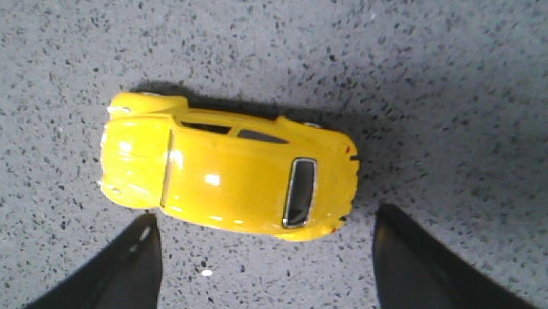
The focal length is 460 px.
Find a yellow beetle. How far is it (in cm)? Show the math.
Pixel: (239, 172)
Edges: (101, 143), (354, 192)
Apparent size = √((354 - 101)² + (192 - 143)²) = 258 px
Actual size ≈ 10.1 cm
Depth = focal length · actual size / apparent size = 460 · 10.1 / 258 = 18.0 cm
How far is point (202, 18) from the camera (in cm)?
19.9
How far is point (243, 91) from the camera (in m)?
0.199
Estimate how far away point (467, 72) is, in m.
0.183
